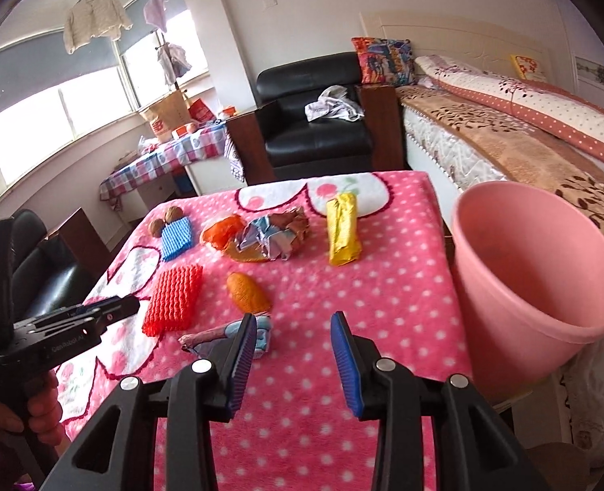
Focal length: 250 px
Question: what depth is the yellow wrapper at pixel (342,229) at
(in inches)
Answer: 9.7 inches

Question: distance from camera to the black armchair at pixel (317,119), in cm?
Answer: 132.4 centimeters

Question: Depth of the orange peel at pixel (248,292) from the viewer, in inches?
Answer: 9.0 inches

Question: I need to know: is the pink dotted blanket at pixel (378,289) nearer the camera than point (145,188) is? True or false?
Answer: true

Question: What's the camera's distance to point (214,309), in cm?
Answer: 23.4 centimeters

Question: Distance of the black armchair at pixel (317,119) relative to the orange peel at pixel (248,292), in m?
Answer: 1.352 meters

